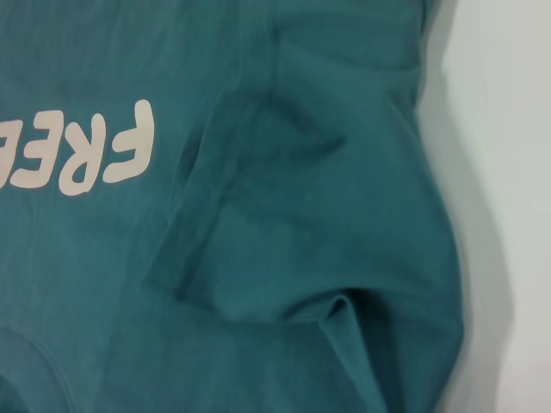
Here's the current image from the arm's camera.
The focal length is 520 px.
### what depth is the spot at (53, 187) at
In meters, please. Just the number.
0.323

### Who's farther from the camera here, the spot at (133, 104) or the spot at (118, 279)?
spot at (133, 104)

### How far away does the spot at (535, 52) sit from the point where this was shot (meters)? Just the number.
0.218

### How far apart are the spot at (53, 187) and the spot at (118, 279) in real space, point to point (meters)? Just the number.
0.089

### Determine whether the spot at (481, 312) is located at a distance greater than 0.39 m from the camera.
no

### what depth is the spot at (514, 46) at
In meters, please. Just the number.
0.223

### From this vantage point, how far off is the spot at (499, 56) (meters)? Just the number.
0.224

